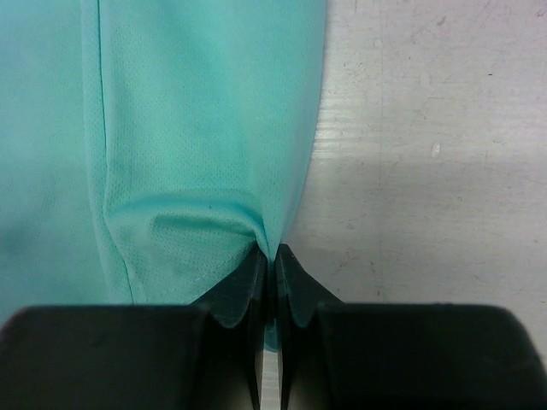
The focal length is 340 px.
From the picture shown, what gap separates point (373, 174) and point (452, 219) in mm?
38

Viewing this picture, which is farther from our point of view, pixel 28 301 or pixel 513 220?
pixel 28 301

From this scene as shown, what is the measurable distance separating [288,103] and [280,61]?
0.018 metres

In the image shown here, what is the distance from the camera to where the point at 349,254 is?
149 millimetres

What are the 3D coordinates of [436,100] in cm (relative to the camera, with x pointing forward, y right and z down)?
(13.7, 6.8, -4.2)

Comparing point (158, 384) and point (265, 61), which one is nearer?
point (158, 384)

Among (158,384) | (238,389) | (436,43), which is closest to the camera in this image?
(158,384)

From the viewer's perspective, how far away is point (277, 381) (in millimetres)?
159

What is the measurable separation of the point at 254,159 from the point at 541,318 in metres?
0.138

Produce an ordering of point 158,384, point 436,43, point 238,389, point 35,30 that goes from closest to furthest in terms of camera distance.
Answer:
point 158,384 → point 238,389 → point 436,43 → point 35,30

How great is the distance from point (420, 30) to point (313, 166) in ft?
0.230

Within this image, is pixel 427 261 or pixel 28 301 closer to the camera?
pixel 427 261

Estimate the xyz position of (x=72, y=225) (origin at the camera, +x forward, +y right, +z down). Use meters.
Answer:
(0.163, -0.097, 0.011)

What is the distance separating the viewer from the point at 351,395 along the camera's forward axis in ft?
0.091

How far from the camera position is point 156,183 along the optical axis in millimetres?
151

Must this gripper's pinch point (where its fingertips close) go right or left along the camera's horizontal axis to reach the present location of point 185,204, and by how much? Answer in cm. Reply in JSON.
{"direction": "left", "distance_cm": 3.5}

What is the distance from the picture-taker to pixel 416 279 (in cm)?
14.5

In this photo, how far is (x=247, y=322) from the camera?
0.074 metres

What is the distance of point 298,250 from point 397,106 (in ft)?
0.245

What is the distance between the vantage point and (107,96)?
5.93 inches

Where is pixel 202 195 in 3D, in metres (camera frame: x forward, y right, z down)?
(0.148, -0.031, -0.004)

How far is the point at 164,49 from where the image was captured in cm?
14.7

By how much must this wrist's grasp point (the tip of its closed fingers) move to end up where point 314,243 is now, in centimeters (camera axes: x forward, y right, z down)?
(0.1, 2.2, -0.1)

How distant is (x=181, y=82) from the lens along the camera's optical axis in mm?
148

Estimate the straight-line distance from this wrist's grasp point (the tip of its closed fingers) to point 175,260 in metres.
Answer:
0.041

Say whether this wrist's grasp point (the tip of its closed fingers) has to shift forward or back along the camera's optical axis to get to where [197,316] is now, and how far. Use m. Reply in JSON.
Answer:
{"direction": "back", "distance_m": 0.111}

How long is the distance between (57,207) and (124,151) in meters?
0.048
